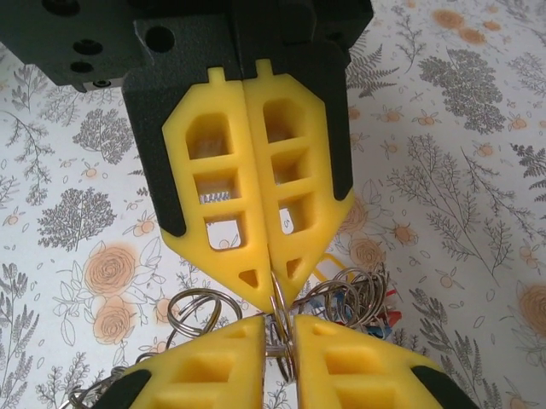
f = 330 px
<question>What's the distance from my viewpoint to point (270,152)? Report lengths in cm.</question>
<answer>8.2</answer>
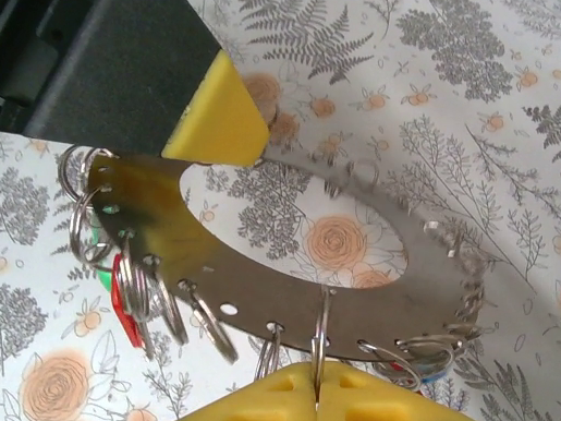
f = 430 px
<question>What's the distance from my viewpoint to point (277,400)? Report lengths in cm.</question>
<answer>7.2</answer>
